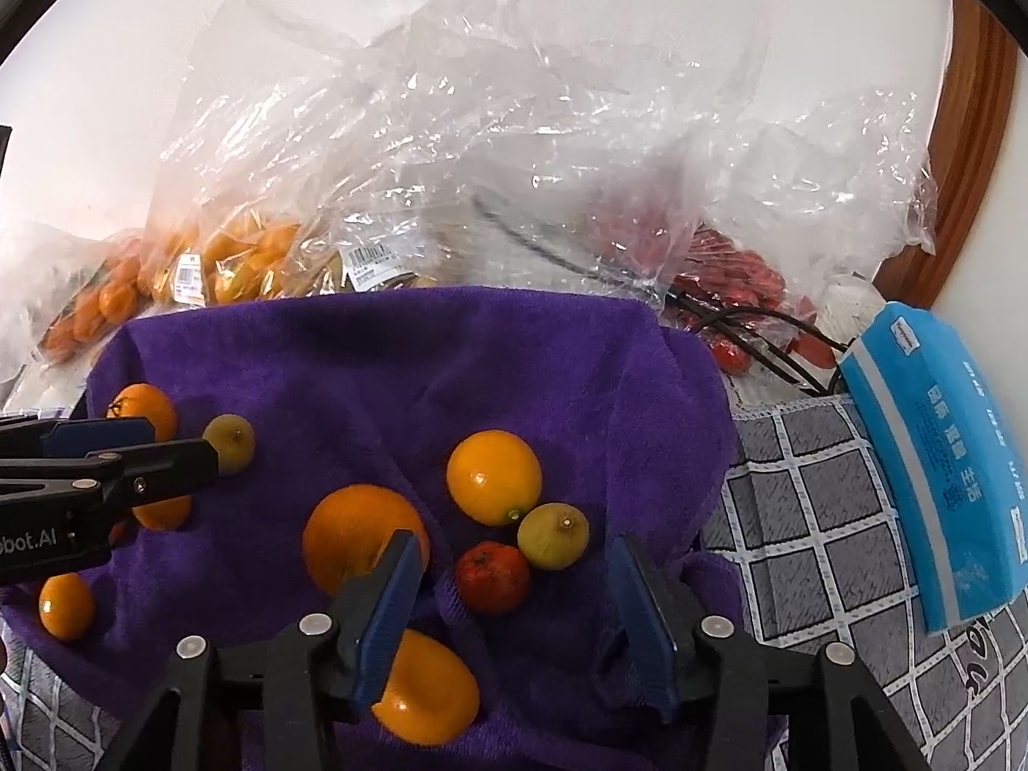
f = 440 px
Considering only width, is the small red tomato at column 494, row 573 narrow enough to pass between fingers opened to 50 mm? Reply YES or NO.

YES.

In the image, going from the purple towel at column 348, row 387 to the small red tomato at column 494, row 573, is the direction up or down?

Down.

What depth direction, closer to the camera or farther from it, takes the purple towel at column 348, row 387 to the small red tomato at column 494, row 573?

Closer.

